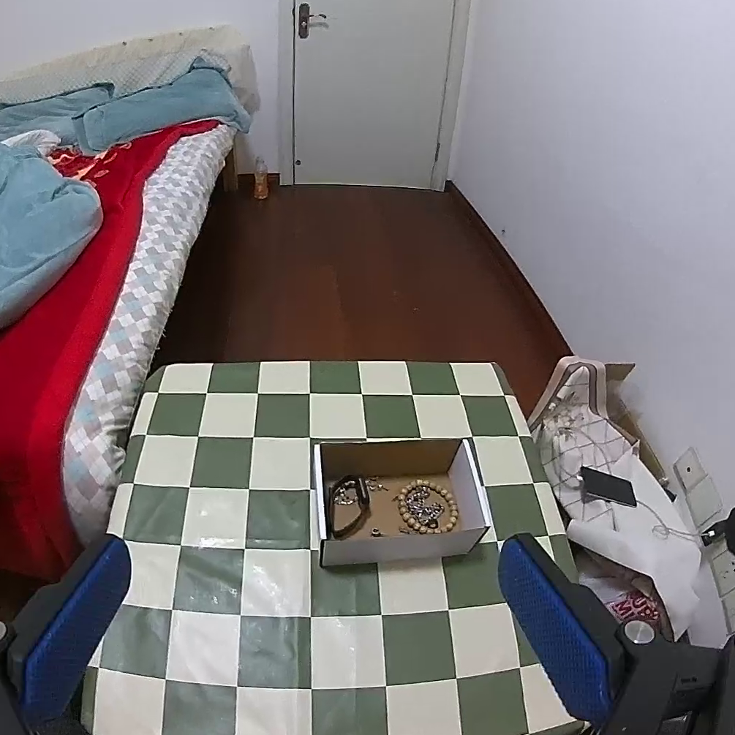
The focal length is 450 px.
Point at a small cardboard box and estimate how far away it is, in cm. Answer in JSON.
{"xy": [396, 461], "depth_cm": 53.1}
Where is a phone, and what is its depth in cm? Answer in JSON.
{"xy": [599, 484], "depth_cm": 80.6}
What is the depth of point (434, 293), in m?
1.591
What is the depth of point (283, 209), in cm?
204.5
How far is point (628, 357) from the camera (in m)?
0.991
